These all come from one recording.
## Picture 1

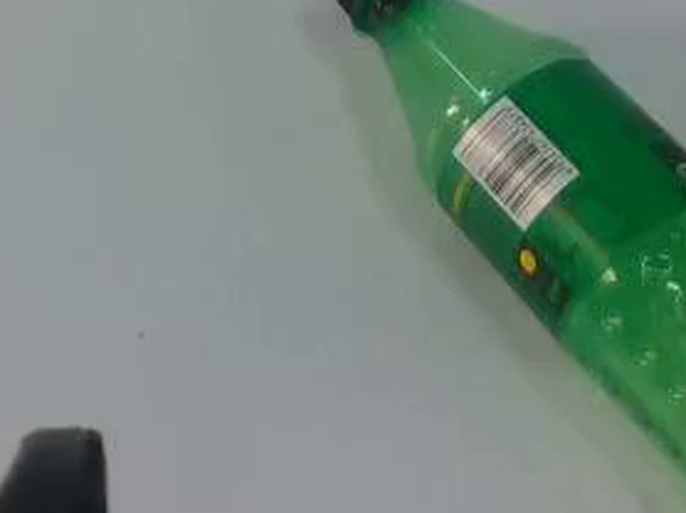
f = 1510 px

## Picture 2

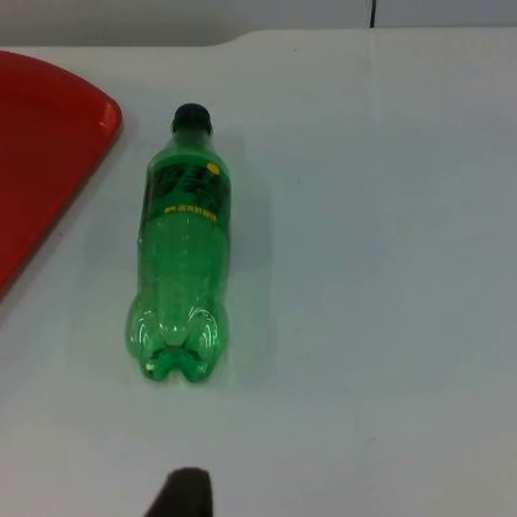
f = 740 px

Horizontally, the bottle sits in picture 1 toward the right.
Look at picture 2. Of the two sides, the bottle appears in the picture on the left.
